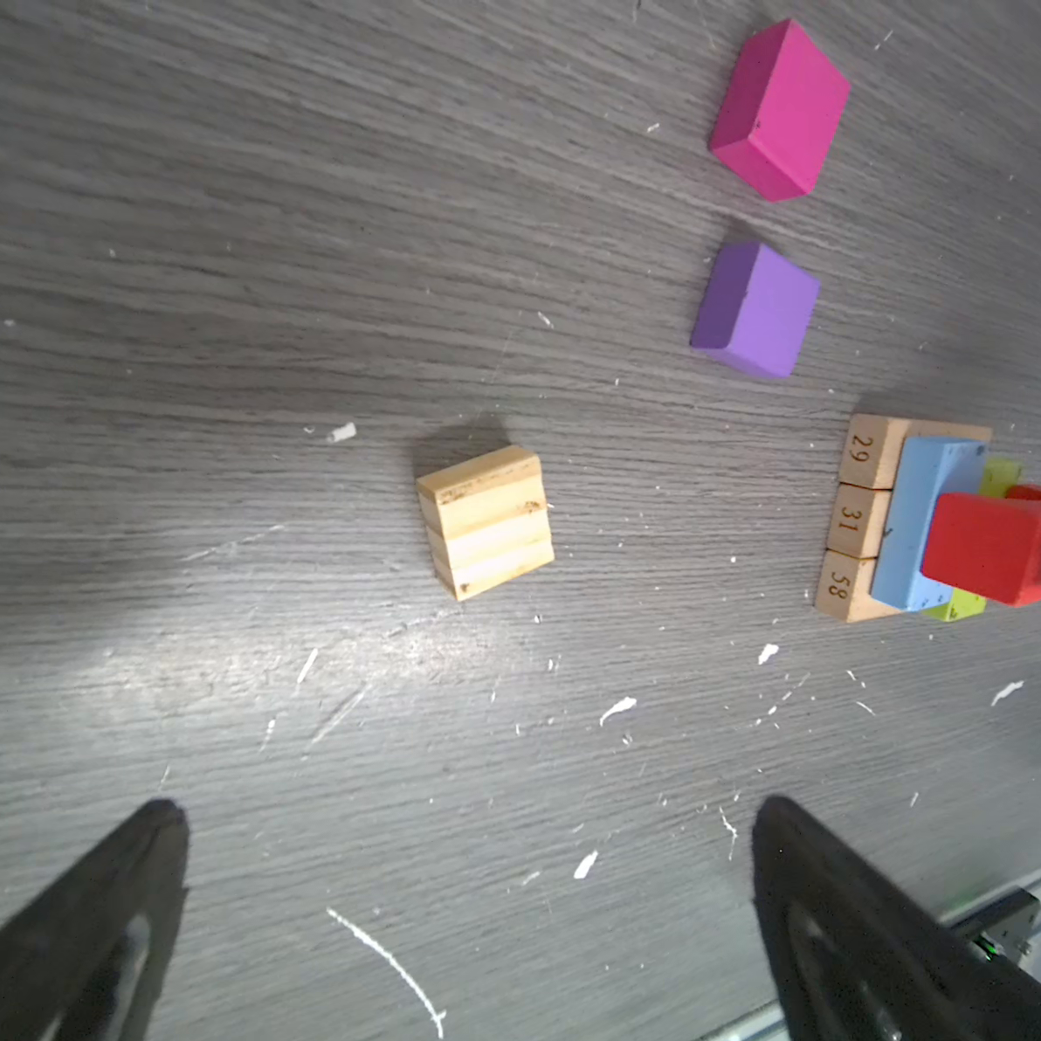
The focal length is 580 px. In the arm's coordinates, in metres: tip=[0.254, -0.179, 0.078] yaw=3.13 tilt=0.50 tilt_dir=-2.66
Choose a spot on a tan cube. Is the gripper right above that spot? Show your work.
Tan cube: at (484, 496)
Where the gripper would land: (341, 648)
Error right in the image ~ 0.034 m
Error up in the image ~ 0.038 m
Image right, in the arm's axes = (cos(yaw), sin(yaw)) = (cos(3.13), sin(3.13)) = (-1.000, 0.012)
Image up, in the arm's axes = (-sin(yaw), cos(yaw)) = (-0.012, -1.000)
Move = error right * image right + error up * image up = 0.034 * (-1.000, 0.012) + 0.038 * (-0.012, -1.000) = (-0.034, -0.038) m
Goal = tip + move = (0.254, -0.179) + (-0.034, -0.038) = (0.220, -0.217) m
Distance to move = sqrt((-0.034)**2 + (-0.038)**2) = 0.051 m
Lined up (within 0.02 m)? 0.051 >= 0.02, so no
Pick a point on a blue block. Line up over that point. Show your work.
Blue block: at (944, 464)
Where the gripper would land: (341, 648)
Error right in the image ~ 0.210 m
Error up in the image ~ 0.034 m
Image right, in the arm's axes = (cos(yaw), sin(yaw)) = (cos(3.13), sin(3.13)) = (-1.000, 0.012)
Image up, in the arm's axes = (-sin(yaw), cos(yaw)) = (-0.012, -1.000)
Move = error right * image right + error up * image up = 0.210 * (-1.000, 0.012) + 0.034 * (-0.012, -1.000) = (-0.210, -0.031) m
Goal = tip + move = (0.254, -0.179) + (-0.210, -0.031) = (0.044, -0.210) m
Distance to move = sqrt((-0.210)**2 + (-0.031)**2) = 0.212 m
Lined up to begin with (within 0.02 m)? 0.212 >= 0.02, so no
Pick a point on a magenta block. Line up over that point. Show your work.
Magenta block: at (787, 93)
Where the gripper would land: (341, 648)
Error right in the image ~ 0.123 m
Error up in the image ~ 0.134 m
Image right, in the arm's axes = (cos(yaw), sin(yaw)) = (cos(3.13), sin(3.13)) = (-1.000, 0.012)
Image up, in the arm's axes = (-sin(yaw), cos(yaw)) = (-0.012, -1.000)
Move = error right * image right + error up * image up = 0.123 * (-1.000, 0.012) + 0.134 * (-0.012, -1.000) = (-0.125, -0.133) m
Goal = tip + move = (0.254, -0.179) + (-0.125, -0.133) = (0.129, -0.312) m
Distance to move = sqrt((-0.125)**2 + (-0.133)**2) = 0.183 m
Lined up to begin with (within 0.02 m)? 0.183 >= 0.02, so no
